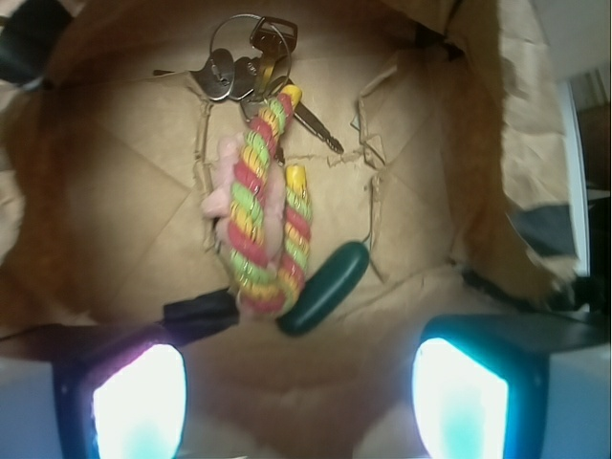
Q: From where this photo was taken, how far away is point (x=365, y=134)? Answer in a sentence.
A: From the viewpoint of this photo, point (x=365, y=134) is 20 centimeters away.
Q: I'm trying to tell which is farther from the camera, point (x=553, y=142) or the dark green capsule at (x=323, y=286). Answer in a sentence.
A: Seen from the camera, of point (x=553, y=142) and the dark green capsule at (x=323, y=286) the further one is the dark green capsule at (x=323, y=286).
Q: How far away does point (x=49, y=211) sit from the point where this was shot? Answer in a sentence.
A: Point (x=49, y=211) appears at a camera distance of 18 centimeters.
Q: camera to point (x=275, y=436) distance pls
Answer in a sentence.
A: From the viewpoint of this photo, point (x=275, y=436) is 20 centimeters away.
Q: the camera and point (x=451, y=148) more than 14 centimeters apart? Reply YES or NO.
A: YES
